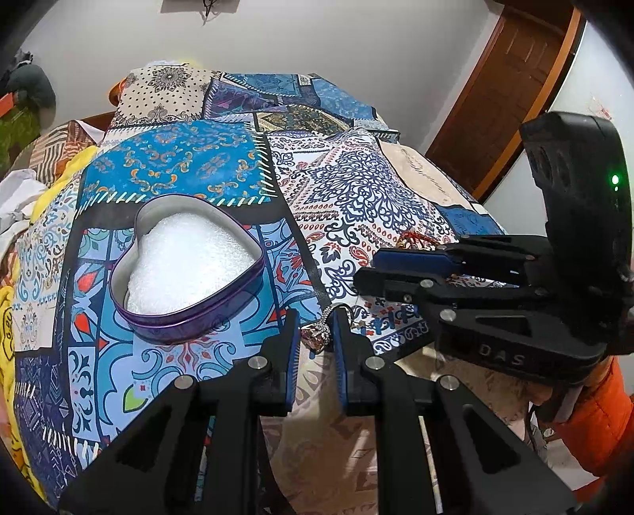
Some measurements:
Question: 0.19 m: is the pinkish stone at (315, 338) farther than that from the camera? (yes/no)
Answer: no

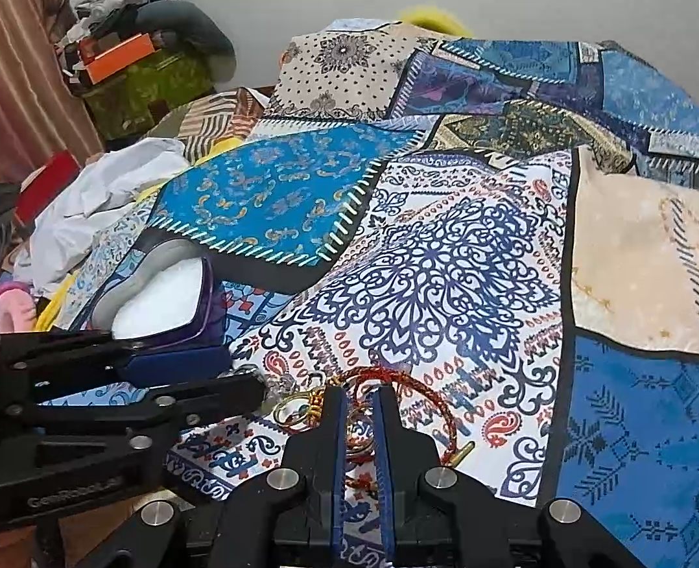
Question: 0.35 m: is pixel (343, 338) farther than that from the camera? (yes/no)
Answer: no

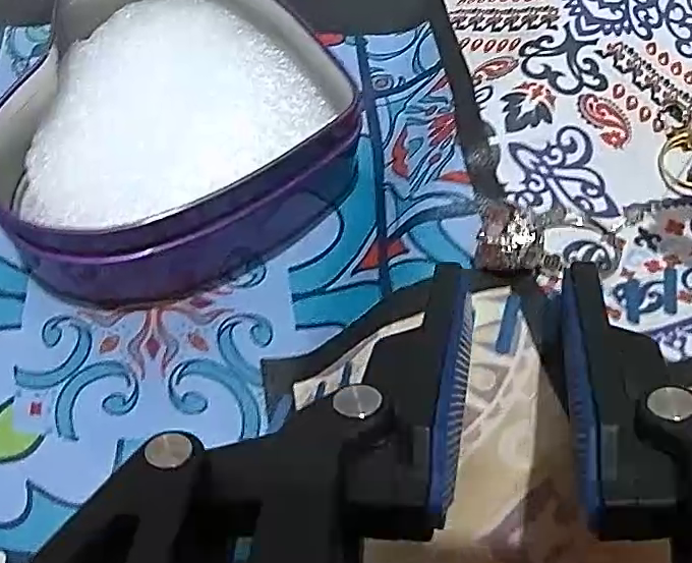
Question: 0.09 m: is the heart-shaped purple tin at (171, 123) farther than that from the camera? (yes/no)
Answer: yes

